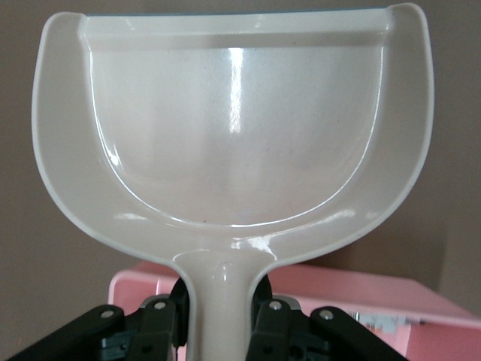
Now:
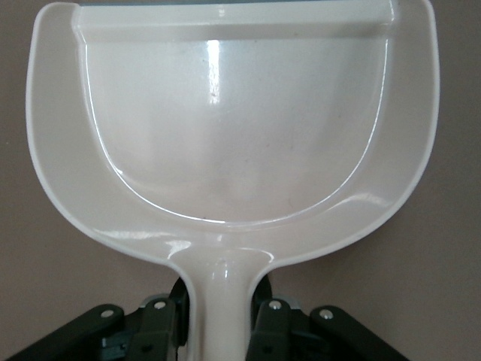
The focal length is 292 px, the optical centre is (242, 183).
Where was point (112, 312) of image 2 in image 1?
on the gripper
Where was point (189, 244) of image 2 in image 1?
moved
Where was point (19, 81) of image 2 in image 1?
out of view
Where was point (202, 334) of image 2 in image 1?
moved
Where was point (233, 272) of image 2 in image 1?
moved
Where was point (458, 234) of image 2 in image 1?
[463, 73]
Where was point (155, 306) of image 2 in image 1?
on the gripper
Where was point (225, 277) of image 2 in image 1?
moved
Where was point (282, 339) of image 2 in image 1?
on the gripper
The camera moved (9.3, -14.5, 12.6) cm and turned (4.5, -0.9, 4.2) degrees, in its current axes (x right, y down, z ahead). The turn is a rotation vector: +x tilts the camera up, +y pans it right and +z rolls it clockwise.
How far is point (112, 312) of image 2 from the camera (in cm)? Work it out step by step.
Match in image 1: it moves with the camera, so can't triangulate
Depth by eye ≈ 11.0 cm
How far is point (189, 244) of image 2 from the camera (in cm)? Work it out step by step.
Match in image 1: it moved, so can't triangulate
Depth by eye ≈ 16.0 cm
